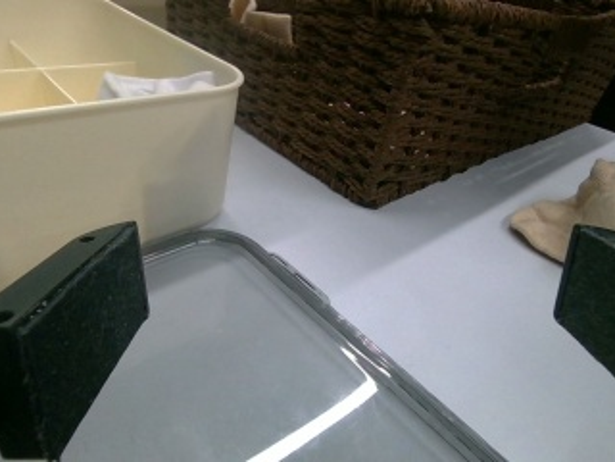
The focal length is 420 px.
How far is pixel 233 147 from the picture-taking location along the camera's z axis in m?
0.307

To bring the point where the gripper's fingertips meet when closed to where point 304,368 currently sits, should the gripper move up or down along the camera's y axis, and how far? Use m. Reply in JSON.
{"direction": "down", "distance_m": 0.047}

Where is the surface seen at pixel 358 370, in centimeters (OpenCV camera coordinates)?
(2.0, 5.5, 16.4)

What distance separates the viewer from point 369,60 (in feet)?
0.727

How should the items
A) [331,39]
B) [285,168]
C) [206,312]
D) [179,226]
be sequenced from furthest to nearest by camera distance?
[285,168] → [331,39] → [179,226] → [206,312]

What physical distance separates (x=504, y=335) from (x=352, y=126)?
0.140 metres

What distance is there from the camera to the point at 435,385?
16.5 cm

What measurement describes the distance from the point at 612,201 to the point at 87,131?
0.273 meters

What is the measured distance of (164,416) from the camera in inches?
5.41

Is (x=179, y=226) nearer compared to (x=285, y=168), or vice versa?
(x=179, y=226)

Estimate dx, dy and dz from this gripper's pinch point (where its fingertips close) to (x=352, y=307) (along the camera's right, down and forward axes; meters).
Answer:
(0.011, 0.029, 0.081)

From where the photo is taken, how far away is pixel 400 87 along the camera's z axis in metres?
0.213

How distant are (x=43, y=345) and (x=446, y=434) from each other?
13.7 centimetres

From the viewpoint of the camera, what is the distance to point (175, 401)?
0.468ft

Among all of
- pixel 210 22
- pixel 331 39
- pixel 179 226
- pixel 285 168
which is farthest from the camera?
pixel 210 22

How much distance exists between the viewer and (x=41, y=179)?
14.8 cm

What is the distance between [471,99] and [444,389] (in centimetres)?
19.3

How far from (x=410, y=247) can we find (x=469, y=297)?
0.043 m

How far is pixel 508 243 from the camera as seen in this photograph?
257 millimetres

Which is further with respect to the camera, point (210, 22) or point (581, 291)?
point (210, 22)

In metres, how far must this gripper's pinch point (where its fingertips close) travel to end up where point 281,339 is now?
0.072

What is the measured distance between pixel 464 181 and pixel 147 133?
0.235 m

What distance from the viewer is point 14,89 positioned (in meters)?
0.234

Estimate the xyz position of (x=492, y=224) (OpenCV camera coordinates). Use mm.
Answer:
(122, -4, 274)

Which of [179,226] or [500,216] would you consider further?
[500,216]

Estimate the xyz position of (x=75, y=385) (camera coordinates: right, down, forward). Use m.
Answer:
(-0.037, 0.025, 0.066)

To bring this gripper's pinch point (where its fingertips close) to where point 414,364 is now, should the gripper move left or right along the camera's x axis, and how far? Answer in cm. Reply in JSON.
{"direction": "right", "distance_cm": 3.4}
